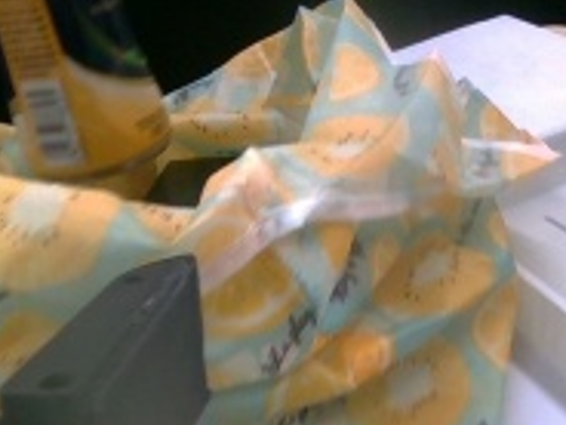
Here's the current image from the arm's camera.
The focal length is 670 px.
Distance from camera: which is greater, the spot at pixel x=327, y=220 or the spot at pixel x=87, y=180? Answer in a sentence. -> Ranking the spot at pixel x=327, y=220 and the spot at pixel x=87, y=180 by depth, the farther comes out as the spot at pixel x=87, y=180.
Tell me how far it is between the spot at pixel x=229, y=269 and the spot at pixel x=506, y=364. Answer in a sentence. -> The real-world distance between the spot at pixel x=229, y=269 and the spot at pixel x=506, y=364 is approximately 5.1 inches.
How far away does the spot at pixel x=287, y=149 sit from the point where this was shot? Answer in a sentence. -> The distance between the lens and the spot at pixel x=287, y=149 is 7.8 inches.
Okay, the spot at pixel x=506, y=364 versus the spot at pixel x=229, y=269: which one's closer to the camera? Answer in a sentence. -> In the comparison between the spot at pixel x=506, y=364 and the spot at pixel x=229, y=269, the closer to the camera is the spot at pixel x=229, y=269.
how far between the spot at pixel x=78, y=260 and the spot at pixel x=96, y=226
Answer in a sentence. -> The Euclidean distance from the spot at pixel x=78, y=260 to the spot at pixel x=96, y=226 measures 0.4 inches.
